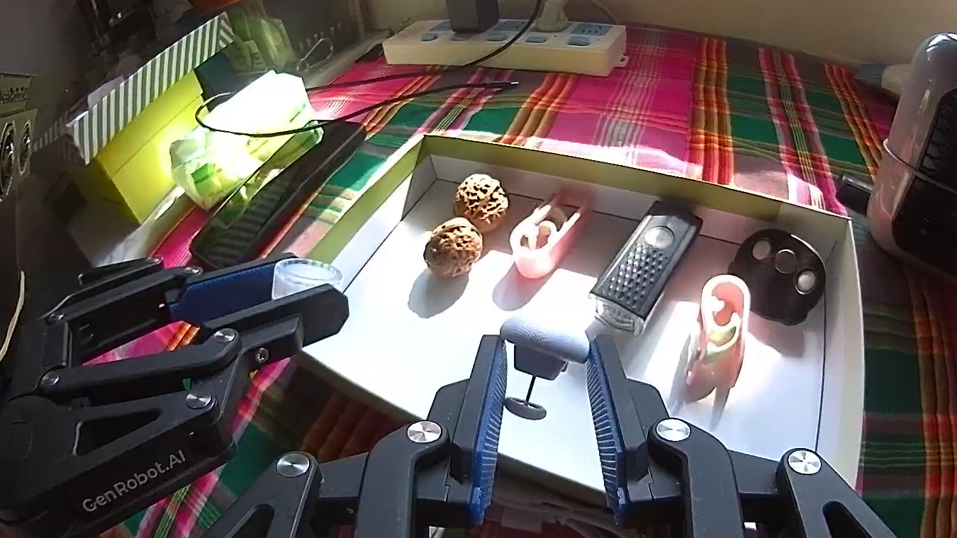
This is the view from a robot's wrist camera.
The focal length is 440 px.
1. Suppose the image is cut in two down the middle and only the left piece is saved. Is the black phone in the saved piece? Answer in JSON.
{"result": "yes"}
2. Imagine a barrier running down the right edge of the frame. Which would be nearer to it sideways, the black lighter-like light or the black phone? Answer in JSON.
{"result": "the black lighter-like light"}
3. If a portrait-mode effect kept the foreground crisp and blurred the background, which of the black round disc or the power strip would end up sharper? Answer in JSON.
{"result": "the black round disc"}
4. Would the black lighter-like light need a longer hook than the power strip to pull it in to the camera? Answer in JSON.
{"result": "no"}
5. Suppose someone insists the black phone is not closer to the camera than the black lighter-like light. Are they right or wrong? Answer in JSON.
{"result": "right"}
